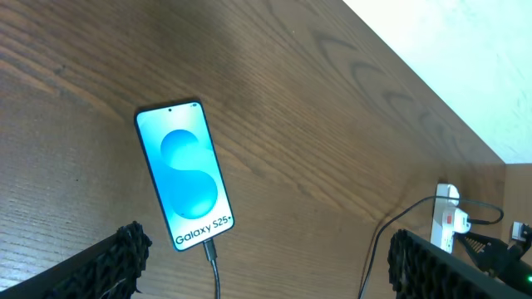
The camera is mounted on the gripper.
Estimate the physical length of the phone at pixel (172, 128) from the picture.
15.8 centimeters
How broad is the phone at pixel (172, 128)?
7.3 centimeters
Range to the phone at pixel (172, 128)?
29.5 centimeters
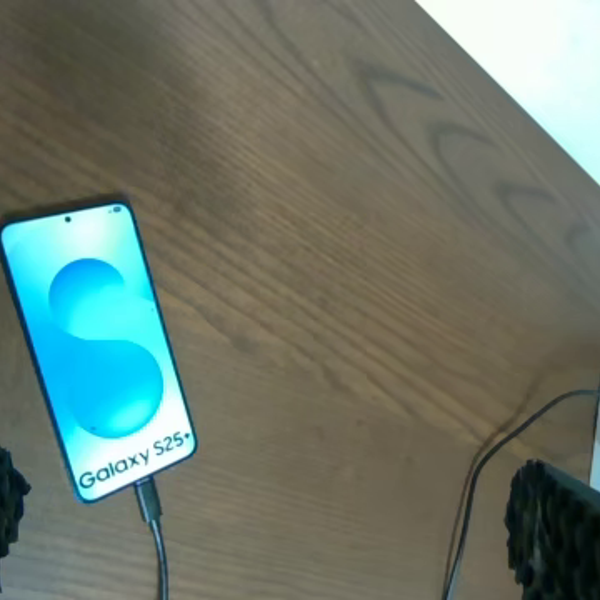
Range to the phone at pixel (72, 255)?
29.5 centimeters
